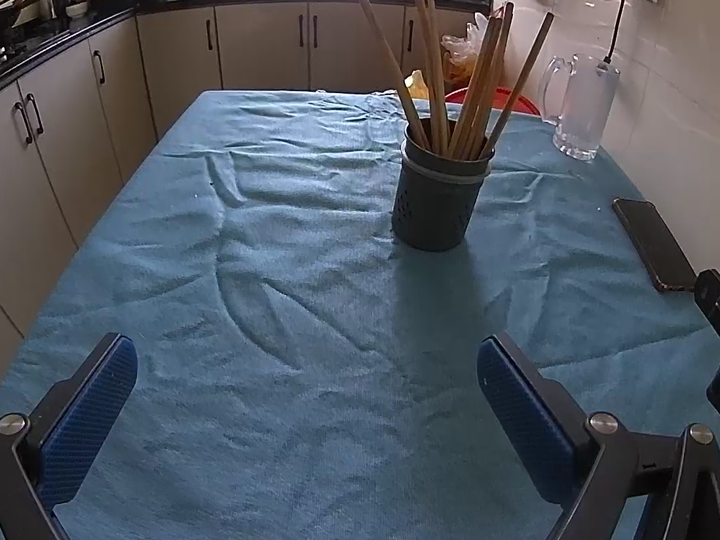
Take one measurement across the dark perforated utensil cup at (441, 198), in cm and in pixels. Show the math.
True size: about 7.2 cm
Opposite edges: (398, 183), (473, 210)
Size in pixels = sqrt((473 - 398)^2 + (210 - 183)^2) = 80 px
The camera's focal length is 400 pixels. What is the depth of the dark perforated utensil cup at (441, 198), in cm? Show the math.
Depth = focal length * true size / size in pixels = 400 * 7.2 / 80 = 36.0 cm
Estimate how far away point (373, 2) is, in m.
1.36
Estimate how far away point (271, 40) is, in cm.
149.0
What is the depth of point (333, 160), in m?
0.49
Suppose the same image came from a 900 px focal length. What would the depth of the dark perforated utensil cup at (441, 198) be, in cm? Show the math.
Depth = focal length * true size / size in pixels = 900 * 7.2 / 80 = 81.0 cm
